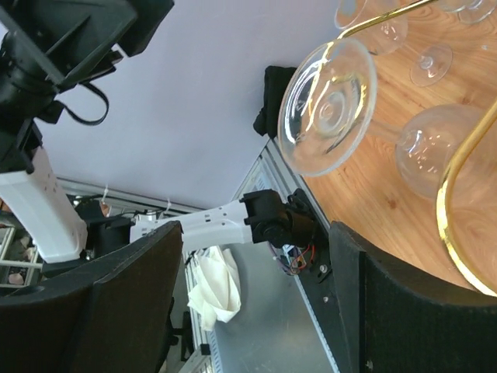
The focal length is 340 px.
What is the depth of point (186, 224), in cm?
54.1
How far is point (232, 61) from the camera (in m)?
0.72
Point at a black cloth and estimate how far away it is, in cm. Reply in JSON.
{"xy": [279, 75], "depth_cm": 72.8}
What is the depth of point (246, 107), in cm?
79.5
